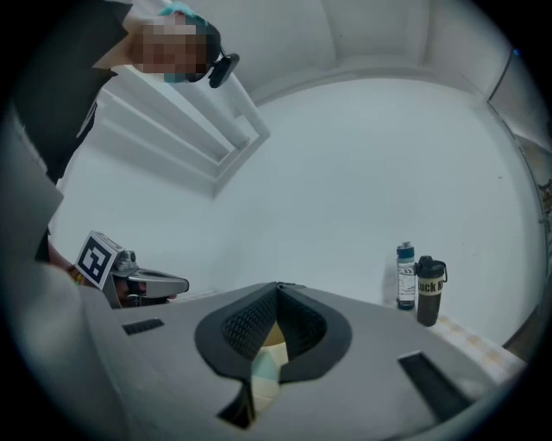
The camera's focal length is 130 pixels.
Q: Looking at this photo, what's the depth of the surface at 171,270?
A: Around 60.8 centimeters.
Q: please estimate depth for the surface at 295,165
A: Looks like 71.3 centimeters.
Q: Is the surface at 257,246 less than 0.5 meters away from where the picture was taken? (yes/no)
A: No
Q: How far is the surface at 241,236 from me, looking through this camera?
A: It's about 77.9 centimeters away.
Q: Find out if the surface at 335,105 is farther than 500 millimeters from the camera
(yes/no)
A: Yes
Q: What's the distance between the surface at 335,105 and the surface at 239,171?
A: approx 82.7 centimeters
